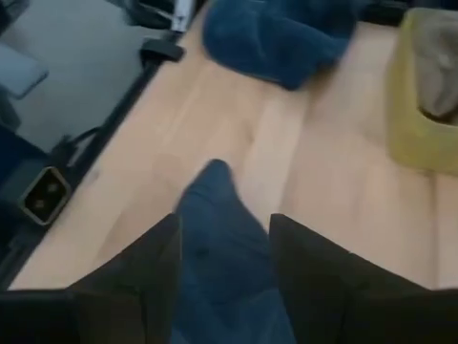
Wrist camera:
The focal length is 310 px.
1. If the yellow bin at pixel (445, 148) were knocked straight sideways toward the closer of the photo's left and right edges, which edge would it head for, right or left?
right
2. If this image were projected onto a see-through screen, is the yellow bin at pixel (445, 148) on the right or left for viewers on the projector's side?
right
